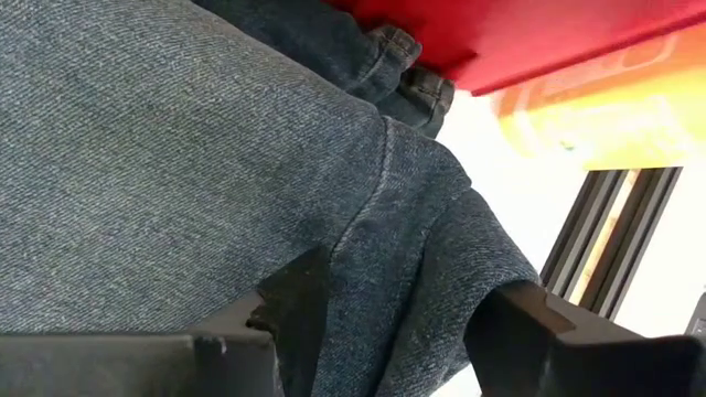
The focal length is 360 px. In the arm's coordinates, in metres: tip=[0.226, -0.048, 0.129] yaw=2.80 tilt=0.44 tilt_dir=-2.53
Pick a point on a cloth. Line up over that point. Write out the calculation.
Cloth: pixel (196, 163)
Where the gripper would land: (384, 257)
Error right in the picture ≈ -0.058 m
Error up in the picture ≈ 0.030 m
Picture right, in the arm's axes = (cos(yaw), sin(yaw)) = (cos(2.80), sin(2.80)) = (-0.942, 0.335)
Picture up, in the arm's axes = (-sin(yaw), cos(yaw)) = (-0.335, -0.942)
Move = error right × picture right + error up × picture up = -0.058 × (-0.942, 0.335) + 0.030 × (-0.335, -0.942) = (0.045, -0.048) m
Target = tip + move = (0.226, -0.048) + (0.045, -0.048) = (0.271, -0.096) m
Length of the move = √(0.045² + (-0.048)²) = 0.066 m
Lined up to begin with (within 0.02 m)? 0.066 ≥ 0.02, so no
